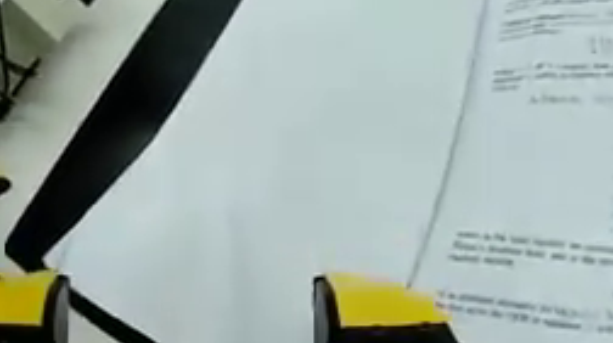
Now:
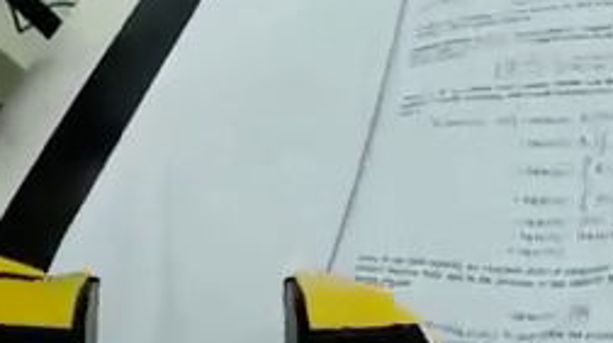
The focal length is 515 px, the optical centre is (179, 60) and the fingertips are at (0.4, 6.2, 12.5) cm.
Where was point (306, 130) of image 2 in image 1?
[390, 101]
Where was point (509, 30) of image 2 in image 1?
[601, 9]
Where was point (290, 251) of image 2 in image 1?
[376, 225]
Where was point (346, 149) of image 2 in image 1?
[437, 123]
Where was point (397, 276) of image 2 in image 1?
[500, 254]
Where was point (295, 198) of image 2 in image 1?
[382, 170]
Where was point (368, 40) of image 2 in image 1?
[452, 13]
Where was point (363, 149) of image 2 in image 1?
[456, 124]
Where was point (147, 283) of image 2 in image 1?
[208, 251]
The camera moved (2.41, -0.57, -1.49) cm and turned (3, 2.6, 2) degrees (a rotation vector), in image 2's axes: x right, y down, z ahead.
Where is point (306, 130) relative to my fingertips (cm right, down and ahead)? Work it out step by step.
In image 1: (390, 101)
Lens distortion: too large to triangulate
Depth ≈ 21.7 cm
Right of the camera ≈ 5.5 cm
Down from the camera ≈ 3.0 cm
From the fingertips = (right, down, depth) − fingertips = (5.5, 3.0, 21.7) − (0.4, 6.2, 12.5) = (5.1, -3.2, 9.2) cm
Is that point where the fingertips would close? no
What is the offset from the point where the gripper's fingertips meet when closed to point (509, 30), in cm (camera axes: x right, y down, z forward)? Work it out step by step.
In image 1: (601, 9)
Lens distortion: too large to triangulate
Depth ≈ 17.0 cm
Right of the camera ≈ 12.8 cm
Down from the camera ≈ -1.2 cm
From the fingertips = (right, down, depth) − fingertips = (12.8, -1.2, 17.0) − (0.4, 6.2, 12.5) = (12.4, -7.4, 4.5) cm
Is that point where the fingertips would close? no
